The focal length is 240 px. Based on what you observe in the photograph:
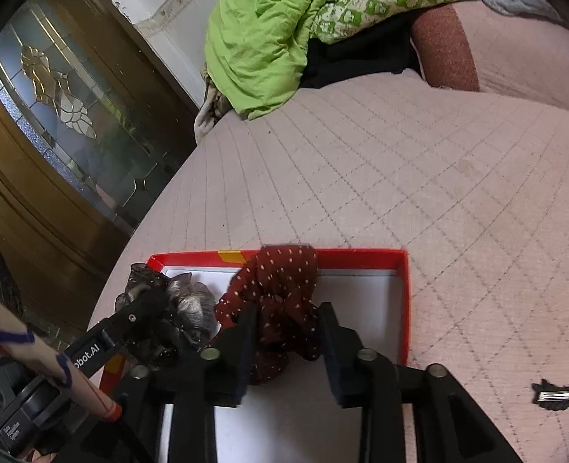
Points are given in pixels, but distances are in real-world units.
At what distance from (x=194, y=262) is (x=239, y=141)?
0.279m

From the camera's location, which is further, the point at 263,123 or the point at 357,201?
the point at 263,123

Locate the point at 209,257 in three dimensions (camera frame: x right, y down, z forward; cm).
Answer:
(-6.8, 2.3, 20.9)

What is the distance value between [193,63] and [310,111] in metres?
0.782

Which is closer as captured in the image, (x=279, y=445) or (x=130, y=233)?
(x=279, y=445)

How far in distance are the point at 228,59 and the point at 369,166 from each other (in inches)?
15.82

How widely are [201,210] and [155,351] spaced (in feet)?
0.732

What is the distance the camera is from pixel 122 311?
129mm

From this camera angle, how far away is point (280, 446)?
0.332 feet

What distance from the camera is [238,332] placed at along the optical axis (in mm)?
92

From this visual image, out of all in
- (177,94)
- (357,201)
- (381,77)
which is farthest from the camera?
(177,94)

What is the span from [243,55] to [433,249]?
1.547 feet

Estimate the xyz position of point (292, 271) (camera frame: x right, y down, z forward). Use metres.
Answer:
(0.005, 0.025, 0.147)

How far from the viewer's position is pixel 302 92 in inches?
16.91

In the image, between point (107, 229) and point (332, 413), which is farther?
point (107, 229)

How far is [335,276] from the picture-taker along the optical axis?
170 millimetres

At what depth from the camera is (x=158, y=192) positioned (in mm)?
809

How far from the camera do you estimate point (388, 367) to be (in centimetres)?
6.5

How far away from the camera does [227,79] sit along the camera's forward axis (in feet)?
1.490

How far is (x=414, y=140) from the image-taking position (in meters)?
0.228

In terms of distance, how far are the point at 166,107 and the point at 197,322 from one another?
3.040 ft

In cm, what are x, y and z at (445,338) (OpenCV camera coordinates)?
(9.8, 6.3, 10.9)

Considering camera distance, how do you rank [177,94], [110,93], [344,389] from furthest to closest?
[177,94] > [110,93] > [344,389]
